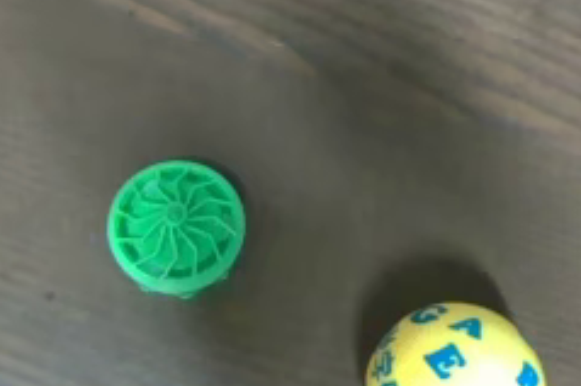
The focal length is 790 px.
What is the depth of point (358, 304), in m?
0.332
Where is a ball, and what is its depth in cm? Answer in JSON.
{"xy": [455, 375], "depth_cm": 26.5}
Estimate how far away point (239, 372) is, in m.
0.313
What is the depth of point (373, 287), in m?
0.335
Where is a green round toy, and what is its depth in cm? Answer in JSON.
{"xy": [176, 214], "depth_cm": 30.4}
